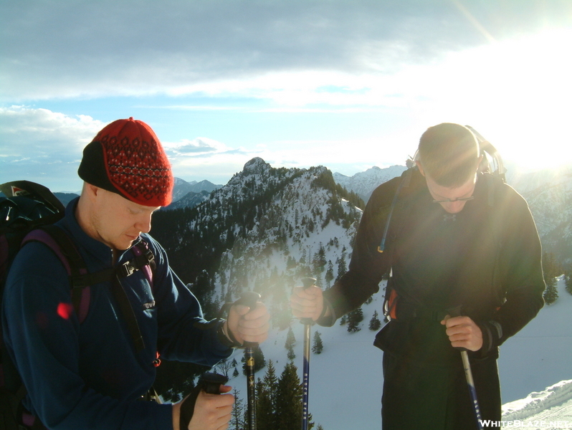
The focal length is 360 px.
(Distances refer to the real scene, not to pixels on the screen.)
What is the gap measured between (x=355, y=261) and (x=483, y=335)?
4.70 ft

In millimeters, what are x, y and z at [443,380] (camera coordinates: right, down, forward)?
(1513, 1595, 3445)

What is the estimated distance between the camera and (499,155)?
3652mm

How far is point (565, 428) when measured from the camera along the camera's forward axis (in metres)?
8.45

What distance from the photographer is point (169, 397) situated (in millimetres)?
67562

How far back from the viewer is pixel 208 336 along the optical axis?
313 centimetres

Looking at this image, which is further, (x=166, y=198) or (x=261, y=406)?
(x=261, y=406)

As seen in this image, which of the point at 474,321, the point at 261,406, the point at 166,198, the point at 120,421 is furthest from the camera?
the point at 261,406

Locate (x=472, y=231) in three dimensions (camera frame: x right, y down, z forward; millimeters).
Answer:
(1814, 164, 3494)

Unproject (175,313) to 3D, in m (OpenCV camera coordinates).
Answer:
(-1.00, 0.89, 3.25)

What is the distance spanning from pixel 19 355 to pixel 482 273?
365cm

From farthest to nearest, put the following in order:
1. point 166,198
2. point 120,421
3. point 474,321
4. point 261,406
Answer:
point 261,406
point 474,321
point 166,198
point 120,421

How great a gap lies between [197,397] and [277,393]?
35909 mm

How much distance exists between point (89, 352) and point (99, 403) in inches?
15.6

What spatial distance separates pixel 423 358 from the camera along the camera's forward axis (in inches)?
137

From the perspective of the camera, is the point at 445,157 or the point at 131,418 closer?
the point at 131,418

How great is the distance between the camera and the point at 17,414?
2.36 meters

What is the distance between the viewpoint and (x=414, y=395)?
11.4 feet

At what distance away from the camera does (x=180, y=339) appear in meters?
3.21

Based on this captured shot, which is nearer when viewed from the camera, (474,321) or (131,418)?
(131,418)

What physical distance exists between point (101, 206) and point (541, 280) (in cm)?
375

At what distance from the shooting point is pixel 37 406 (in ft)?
6.73

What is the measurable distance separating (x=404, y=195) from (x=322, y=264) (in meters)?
1.14
